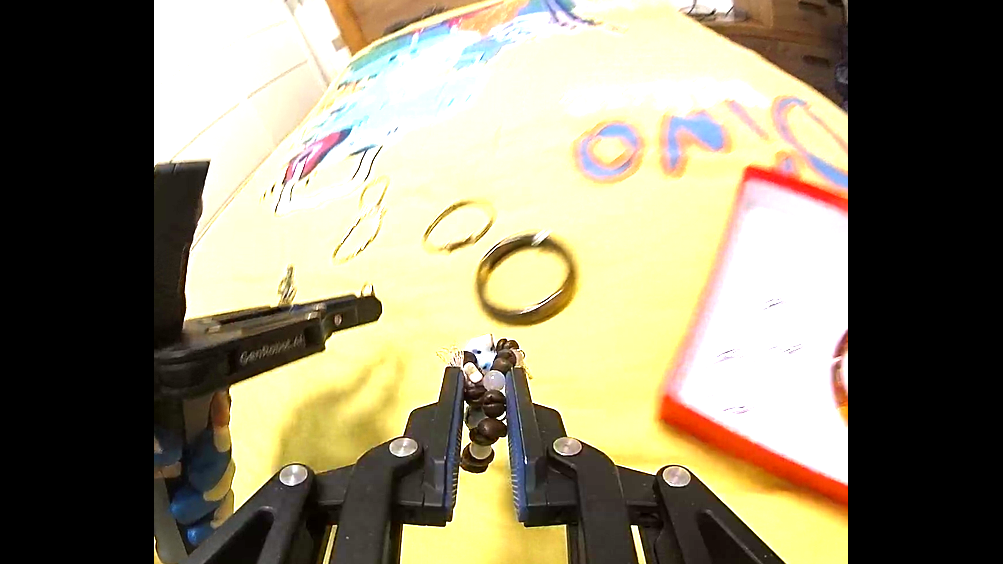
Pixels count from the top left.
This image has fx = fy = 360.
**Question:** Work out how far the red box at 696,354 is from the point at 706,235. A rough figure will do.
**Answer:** approx. 10 cm

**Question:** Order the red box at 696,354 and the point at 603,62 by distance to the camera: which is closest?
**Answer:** the red box at 696,354

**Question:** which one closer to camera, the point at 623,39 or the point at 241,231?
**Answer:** the point at 241,231

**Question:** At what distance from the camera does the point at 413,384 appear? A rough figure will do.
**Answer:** approx. 23 cm

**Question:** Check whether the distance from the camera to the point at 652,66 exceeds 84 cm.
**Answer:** nope

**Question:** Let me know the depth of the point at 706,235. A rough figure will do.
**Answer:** approx. 24 cm

